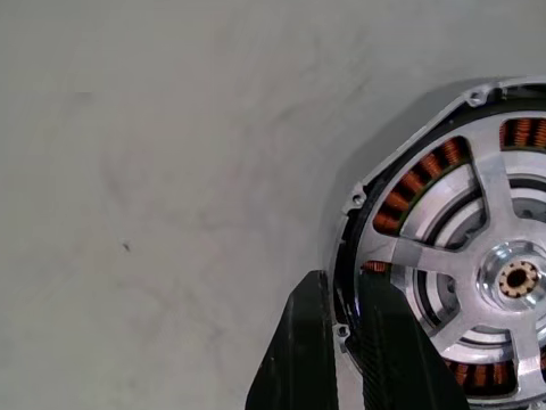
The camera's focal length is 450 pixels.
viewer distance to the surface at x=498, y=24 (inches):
5.8
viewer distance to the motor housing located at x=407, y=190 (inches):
4.4
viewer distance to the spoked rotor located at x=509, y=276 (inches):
4.3
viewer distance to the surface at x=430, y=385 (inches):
2.6
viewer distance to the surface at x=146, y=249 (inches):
5.5
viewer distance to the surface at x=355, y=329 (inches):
4.4
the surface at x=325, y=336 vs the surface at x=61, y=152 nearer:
surface at x=325, y=336
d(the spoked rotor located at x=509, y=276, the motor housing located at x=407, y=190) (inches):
1.3
